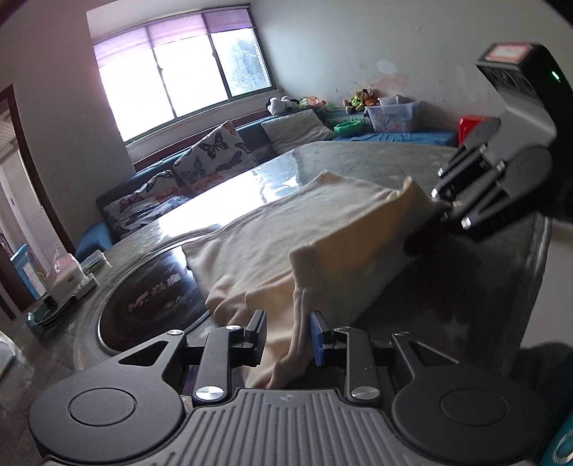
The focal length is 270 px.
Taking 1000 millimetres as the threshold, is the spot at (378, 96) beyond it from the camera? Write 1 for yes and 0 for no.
1
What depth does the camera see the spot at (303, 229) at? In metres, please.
around 0.331 metres
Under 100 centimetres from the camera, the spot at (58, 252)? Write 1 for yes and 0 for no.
0
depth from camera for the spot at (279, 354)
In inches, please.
around 6.7 inches
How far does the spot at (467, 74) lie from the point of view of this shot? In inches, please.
around 50.3 inches
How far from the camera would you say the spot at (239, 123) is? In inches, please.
around 99.9 inches
